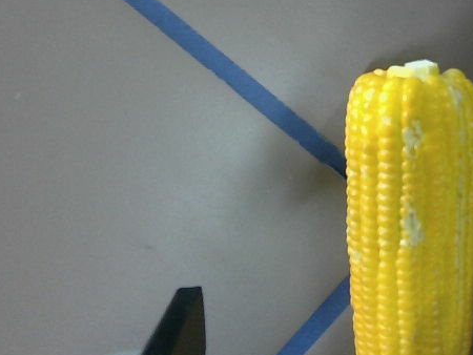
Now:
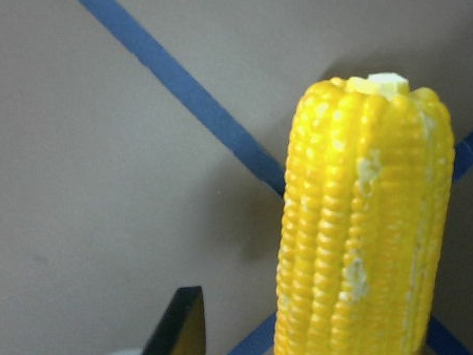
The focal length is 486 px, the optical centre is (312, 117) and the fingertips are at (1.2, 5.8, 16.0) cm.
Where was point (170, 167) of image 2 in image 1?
[248, 160]
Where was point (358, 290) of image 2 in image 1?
[415, 237]
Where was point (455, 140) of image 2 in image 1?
out of view
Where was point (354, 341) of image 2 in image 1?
[417, 280]
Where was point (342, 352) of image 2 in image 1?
[407, 290]
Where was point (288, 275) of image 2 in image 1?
[357, 233]
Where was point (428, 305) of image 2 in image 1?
out of view
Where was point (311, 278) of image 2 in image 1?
[376, 232]
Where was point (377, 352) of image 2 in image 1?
[437, 288]
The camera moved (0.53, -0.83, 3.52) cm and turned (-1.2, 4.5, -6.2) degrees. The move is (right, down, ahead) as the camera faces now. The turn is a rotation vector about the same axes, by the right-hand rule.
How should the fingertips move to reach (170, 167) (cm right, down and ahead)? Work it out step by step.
Match in image 1: (248, 160)
Lens distortion: small
Corrected for the turn = (248, 160) rotated by (1.2, -4.5, 6.2) degrees = (205, 141)
Disparity in x = 205 - 170 = 35 px
Pixels from centre = 205 - 312 = -107 px
Depth = (focal length · move right - pixels from centre · move ahead) / disparity = (486 · 0.53 - (-107) · 3.52) / 35 = (257.58 - (-376.64)) / 35 = 634.22 / 35 = 18.1 cm
Right of the camera = (x - centre x) · depth / focal length = (170 - 312) · 18.1 / 486 = -5.3 cm
Down from the camera = (y - centre y) · depth / focal length = (167 - 117) · 18.1 / 486 = 1.9 cm
Offset = (right, down, depth) - fingertips = (-5.3, 1.9, 18.1) - (1.2, 5.8, 16.0) = (-6.5, -3.9, 2.1) cm
Between the fingers? no
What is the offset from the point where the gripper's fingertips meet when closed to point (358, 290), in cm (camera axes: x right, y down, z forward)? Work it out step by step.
Match in image 1: (415, 237)
Lens distortion: small
Corrected for the turn = (415, 237) rotated by (1.2, -4.5, 6.2) degrees = (363, 233)
Disparity in y = 233 - 290 = -57 px
Pixels from centre = 233 - 117 = 116 px
Depth = (focal length · move down - pixels from centre · move ahead) / disparity = (486 · (-0.83) - 116 · 3.52) / (-57) = (-403.38 - 408.32) / (-57) = -811.7 / (-57) = 14.2 cm
Right of the camera = (x - centre x) · depth / focal length = (358 - 312) · 14.2 / 486 = 1.3 cm
Down from the camera = (y - centre y) · depth / focal length = (290 - 117) · 14.2 / 486 = 5.1 cm
Offset = (right, down, depth) - fingertips = (1.3, 5.1, 14.2) - (1.2, 5.8, 16.0) = (0.1, -0.7, -1.8) cm
Between the fingers? yes
